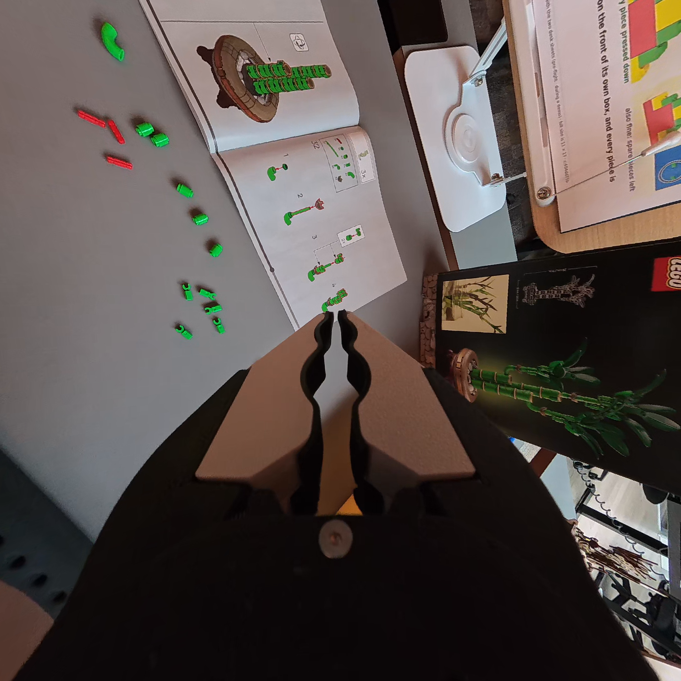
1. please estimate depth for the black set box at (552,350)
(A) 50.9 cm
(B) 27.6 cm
(B) 27.6 cm
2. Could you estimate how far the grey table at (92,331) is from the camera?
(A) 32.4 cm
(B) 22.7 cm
(B) 22.7 cm
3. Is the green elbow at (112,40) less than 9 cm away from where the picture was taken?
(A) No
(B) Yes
(A) No
